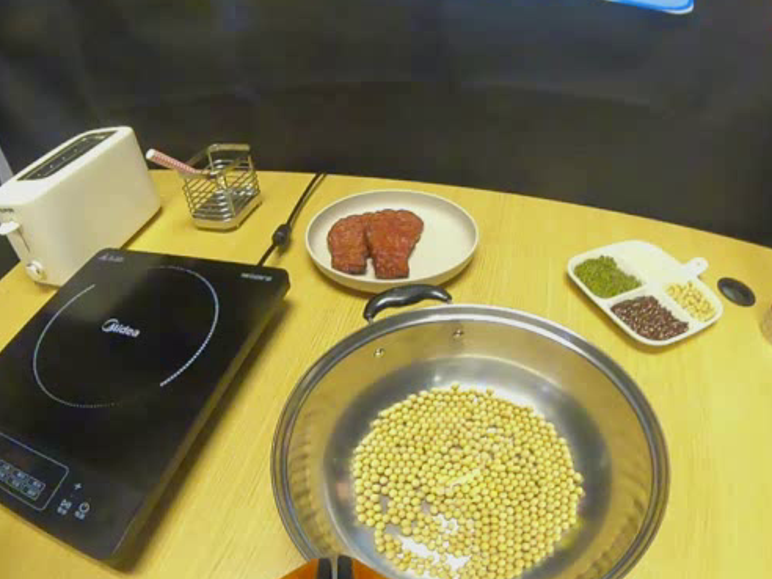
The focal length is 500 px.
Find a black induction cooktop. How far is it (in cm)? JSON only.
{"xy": [66, 433], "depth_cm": 37.5}
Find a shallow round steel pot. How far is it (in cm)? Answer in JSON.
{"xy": [485, 347], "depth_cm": 41.5}
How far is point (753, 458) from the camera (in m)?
0.33
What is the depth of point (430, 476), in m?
0.37
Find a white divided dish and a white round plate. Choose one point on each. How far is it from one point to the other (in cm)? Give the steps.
White divided dish: at (639, 256), depth ≈ 52.9 cm
White round plate: at (443, 248), depth ≈ 59.3 cm
Offset across the image ≈ 24.1 cm
Depth offset = 59.3 − 52.9 = 6.4 cm
Distance = √(offset across the image² + depth offset²) = √(24.1² + 6.4²) = 24.9 cm
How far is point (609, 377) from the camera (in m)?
0.35
